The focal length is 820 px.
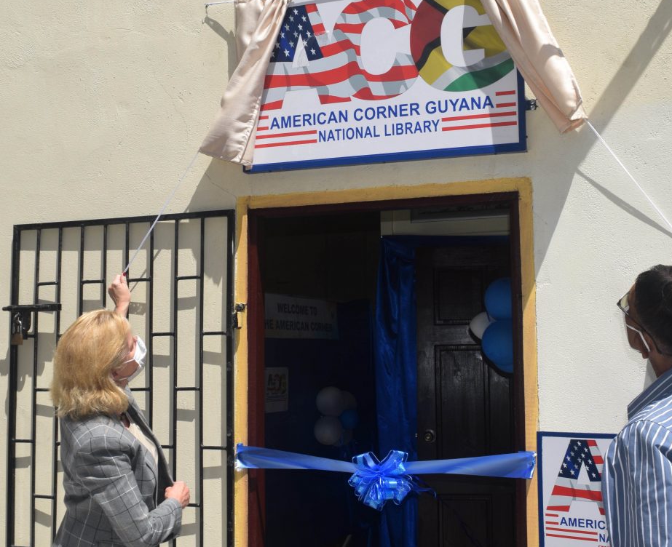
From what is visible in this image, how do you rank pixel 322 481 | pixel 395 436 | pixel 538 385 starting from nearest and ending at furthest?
pixel 538 385, pixel 395 436, pixel 322 481

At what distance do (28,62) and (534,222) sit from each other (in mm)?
2784

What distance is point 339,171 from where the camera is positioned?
3.76 m

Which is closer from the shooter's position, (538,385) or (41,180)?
(538,385)

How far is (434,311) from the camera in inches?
209

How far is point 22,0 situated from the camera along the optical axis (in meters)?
4.45

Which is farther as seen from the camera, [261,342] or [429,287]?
[429,287]

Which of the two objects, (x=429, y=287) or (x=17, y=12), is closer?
(x=17, y=12)

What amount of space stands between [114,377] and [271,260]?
4470mm

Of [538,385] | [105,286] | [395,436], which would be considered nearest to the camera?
[538,385]

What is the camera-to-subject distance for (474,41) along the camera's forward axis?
3.53m

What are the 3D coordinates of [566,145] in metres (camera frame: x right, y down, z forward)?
(0.97, -0.54, 3.42)

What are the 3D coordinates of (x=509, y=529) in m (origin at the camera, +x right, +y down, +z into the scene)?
(1.10, 1.62, 5.09)

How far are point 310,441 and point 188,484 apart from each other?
3.67 m

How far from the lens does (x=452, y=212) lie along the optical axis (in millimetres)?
5362

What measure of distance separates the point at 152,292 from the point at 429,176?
4.85 feet

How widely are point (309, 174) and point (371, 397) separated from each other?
155 inches

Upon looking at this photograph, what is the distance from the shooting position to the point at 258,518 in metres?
3.80

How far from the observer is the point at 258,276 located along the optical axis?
395 centimetres

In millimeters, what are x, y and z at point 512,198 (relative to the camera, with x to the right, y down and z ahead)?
(758, -322, 3486)

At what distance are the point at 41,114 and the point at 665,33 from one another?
305cm

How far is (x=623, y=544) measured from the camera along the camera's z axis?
185 cm

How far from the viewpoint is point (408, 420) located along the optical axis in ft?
16.8
